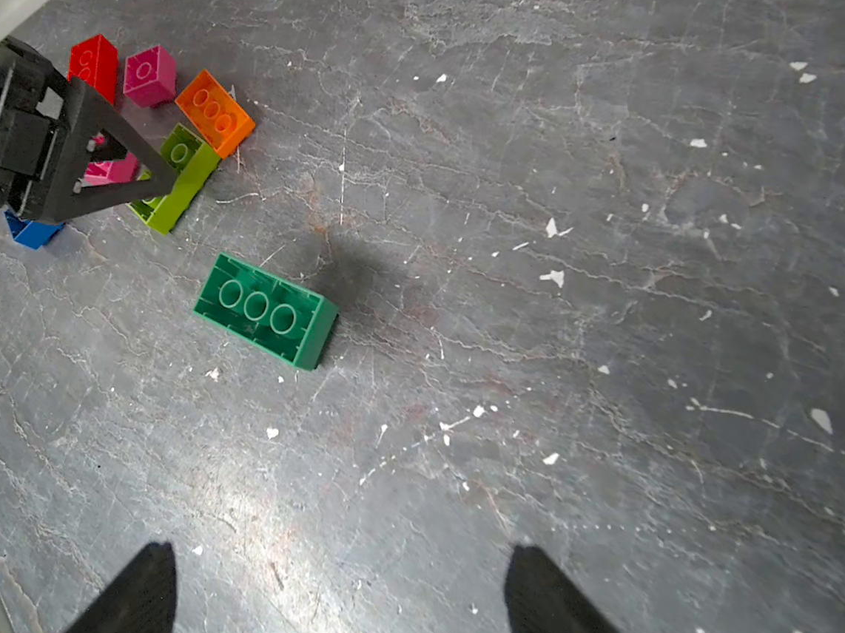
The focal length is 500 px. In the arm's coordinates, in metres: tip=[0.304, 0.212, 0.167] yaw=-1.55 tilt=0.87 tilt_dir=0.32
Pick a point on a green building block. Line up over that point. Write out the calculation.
Green building block: pixel (267, 310)
Going straight down, the gripper lands at: (461, 515)
Offset right in the image ≈ -0.082 m
Offset up in the image ≈ 0.088 m
Image right, in the arm's axes = (cos(yaw), sin(yaw)) = (cos(-1.55), sin(-1.55)) = (0.021, -1.000)
Image up, in the arm's axes = (-sin(yaw), cos(yaw)) = (1.000, 0.021)
Move = offset right * image right + offset up * image up = -0.082 * (0.021, -1.000) + 0.088 * (1.000, 0.021) = (0.086, 0.084) m
Goal = tip + move = (0.304, 0.212) + (0.086, 0.084) = (0.390, 0.296) m
Length of the move = sqrt(0.086^2 + 0.084^2) = 0.120 m
Lined up before the move (within 0.02 m)? 0.120 >= 0.02, so no
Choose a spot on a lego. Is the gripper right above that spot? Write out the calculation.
Lego: pixel (149, 83)
Going straight down, the gripper lands at: (461, 515)
Offset right in the image ≈ -0.203 m
Offset up in the image ≈ 0.265 m
Image right, in the arm's axes = (cos(yaw), sin(yaw)) = (cos(-1.55), sin(-1.55)) = (0.021, -1.000)
Image up, in the arm's axes = (-sin(yaw), cos(yaw)) = (1.000, 0.021)
Move = offset right * image right + offset up * image up = -0.203 * (0.021, -1.000) + 0.265 * (1.000, 0.021) = (0.261, 0.209) m
Goal = tip + move = (0.304, 0.212) + (0.261, 0.209) = (0.565, 0.421) m
Length of the move = sqrt(0.261^2 + 0.209^2) = 0.334 m
Lined up (within 0.02 m)? 0.334 >= 0.02, so no
